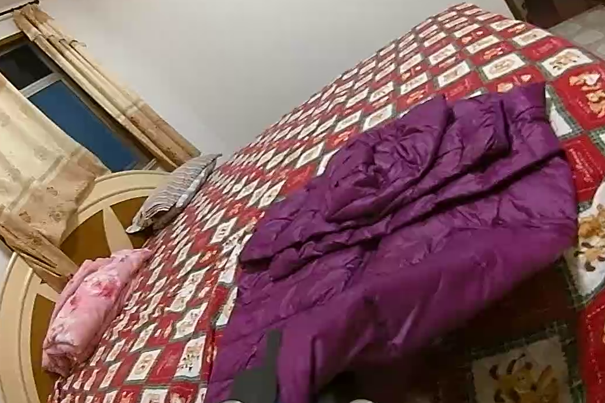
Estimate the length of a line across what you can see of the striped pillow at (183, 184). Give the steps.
True span ≈ 59.8 cm
Opposite edges: (137, 232), (213, 154)
Span in pixels = √((213 - 137)² + (232 - 154)²) = 109 px
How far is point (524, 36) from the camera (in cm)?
52.3
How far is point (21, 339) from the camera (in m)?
1.190
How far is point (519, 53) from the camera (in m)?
0.489
